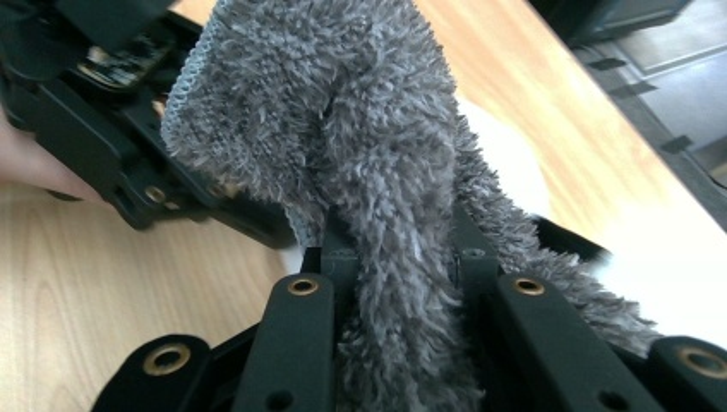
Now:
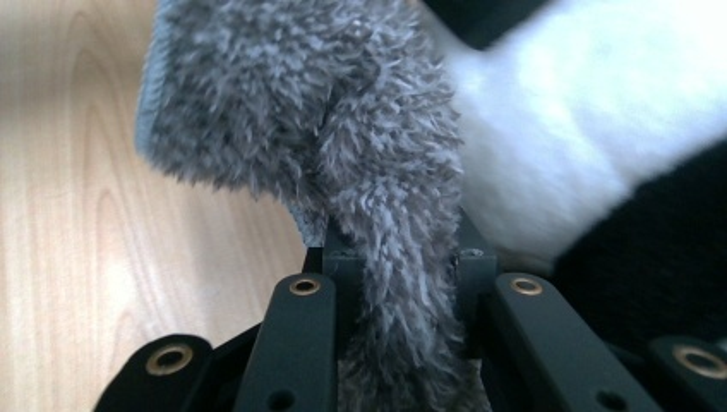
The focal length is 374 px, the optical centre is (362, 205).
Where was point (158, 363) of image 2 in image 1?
on the gripper
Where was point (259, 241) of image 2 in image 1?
[178, 320]
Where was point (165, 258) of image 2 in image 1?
[98, 337]
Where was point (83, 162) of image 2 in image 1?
[23, 258]
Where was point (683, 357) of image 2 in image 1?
on the gripper
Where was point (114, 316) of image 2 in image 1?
[49, 390]
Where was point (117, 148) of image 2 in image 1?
[56, 246]
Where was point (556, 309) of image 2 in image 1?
on the gripper
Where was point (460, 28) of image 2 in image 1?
moved
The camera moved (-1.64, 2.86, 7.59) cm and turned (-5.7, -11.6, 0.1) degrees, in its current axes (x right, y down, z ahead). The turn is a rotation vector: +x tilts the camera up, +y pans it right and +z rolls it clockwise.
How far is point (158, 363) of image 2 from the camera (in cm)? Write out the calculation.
Same point in image 1: it moves with the camera, so can't triangulate
Depth: about 5.8 cm
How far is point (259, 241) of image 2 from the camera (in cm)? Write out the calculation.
Same point in image 1: (178, 320)
Lens distortion: small
Corrected for the turn = (178, 320) rotated by (5.7, 11.6, -0.1) degrees = (268, 274)
Disparity in y = 274 - 241 = 33 px
Pixels from centre = 274 - 205 = 69 px
Depth = (focal length * move down - pixels from centre * move ahead) / disparity = (374 * 2.86 - 69 * 7.59) / 33 = (1069.64 - 523.71) / 33 = 545.93 / 33 = 16.5 cm
